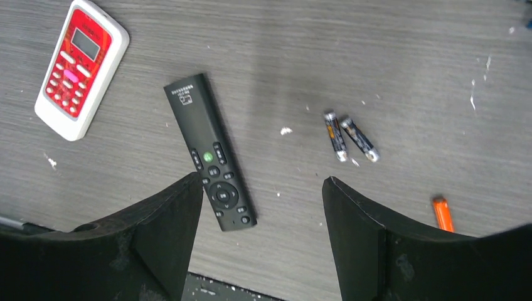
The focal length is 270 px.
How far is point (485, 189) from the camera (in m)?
0.216
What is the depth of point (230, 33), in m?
0.223
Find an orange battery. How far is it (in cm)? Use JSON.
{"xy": [440, 205], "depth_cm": 22.1}
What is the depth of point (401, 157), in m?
0.223
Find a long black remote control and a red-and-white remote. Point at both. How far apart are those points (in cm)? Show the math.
Long black remote control: pixel (189, 93), depth ≈ 23.3 cm
Red-and-white remote: pixel (93, 42), depth ≈ 23.6 cm
Difference across the image ≈ 9.7 cm
Depth difference = 23.6 − 23.3 = 0.3 cm
Straight-line distance = √(difference across the image² + depth difference²) = √(9.7² + 0.3²) = 9.7 cm
